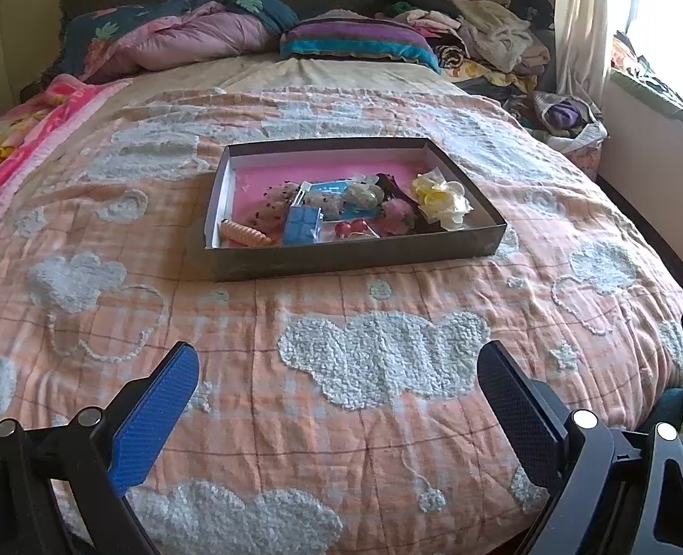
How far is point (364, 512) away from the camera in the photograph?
0.192 meters

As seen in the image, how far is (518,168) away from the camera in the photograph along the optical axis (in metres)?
0.520

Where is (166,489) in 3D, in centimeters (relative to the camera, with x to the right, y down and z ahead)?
(-11.9, 15.0, 18.2)

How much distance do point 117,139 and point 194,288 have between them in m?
0.476

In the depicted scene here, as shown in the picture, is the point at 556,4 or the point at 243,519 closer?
the point at 243,519

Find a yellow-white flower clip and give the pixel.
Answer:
[440, 201]

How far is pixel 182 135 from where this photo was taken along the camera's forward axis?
1.736 ft

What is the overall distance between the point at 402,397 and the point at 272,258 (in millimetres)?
159

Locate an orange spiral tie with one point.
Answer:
(245, 235)

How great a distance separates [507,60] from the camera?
136.9 centimetres

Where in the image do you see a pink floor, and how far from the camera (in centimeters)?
[247,176], 43.7 centimeters

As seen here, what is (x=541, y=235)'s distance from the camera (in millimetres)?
381

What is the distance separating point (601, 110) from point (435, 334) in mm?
1914

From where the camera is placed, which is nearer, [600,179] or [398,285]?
[398,285]

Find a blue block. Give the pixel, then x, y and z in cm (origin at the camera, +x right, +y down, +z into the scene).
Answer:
(303,226), at (-3.4, -4.5, 30.2)

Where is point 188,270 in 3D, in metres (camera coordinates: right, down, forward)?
(-0.148, -0.005, 0.309)

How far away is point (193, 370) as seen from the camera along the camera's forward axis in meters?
0.106

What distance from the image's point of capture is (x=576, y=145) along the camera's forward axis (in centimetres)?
120.1

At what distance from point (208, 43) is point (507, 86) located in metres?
1.510

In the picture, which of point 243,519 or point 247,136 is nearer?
point 243,519

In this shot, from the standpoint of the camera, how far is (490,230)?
32.7cm
